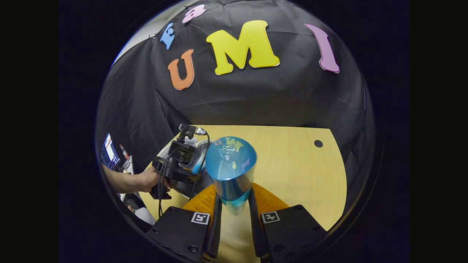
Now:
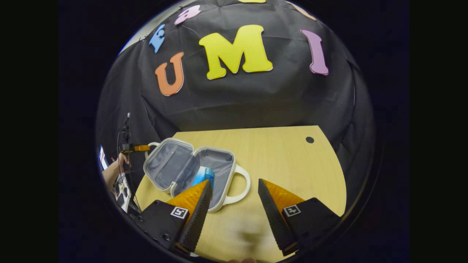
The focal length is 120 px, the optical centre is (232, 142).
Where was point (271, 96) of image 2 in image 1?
[279, 93]
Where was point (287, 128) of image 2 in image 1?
[295, 127]
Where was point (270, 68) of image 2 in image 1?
[277, 63]
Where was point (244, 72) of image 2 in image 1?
[251, 67]
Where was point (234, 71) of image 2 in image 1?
[241, 66]
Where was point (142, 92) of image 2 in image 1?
[156, 86]
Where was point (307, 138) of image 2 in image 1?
[315, 142]
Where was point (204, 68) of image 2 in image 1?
[213, 64]
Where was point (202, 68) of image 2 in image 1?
[211, 63]
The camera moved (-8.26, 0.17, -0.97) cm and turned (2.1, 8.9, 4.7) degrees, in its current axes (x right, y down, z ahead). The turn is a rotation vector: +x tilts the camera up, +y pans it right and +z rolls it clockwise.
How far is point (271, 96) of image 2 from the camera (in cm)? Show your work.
Match in image 1: (279, 93)
Lens distortion: too large to triangulate
Depth: about 61.2 cm
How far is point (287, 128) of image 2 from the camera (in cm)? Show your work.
Match in image 1: (295, 127)
Lens distortion: too large to triangulate
Depth: about 69.9 cm
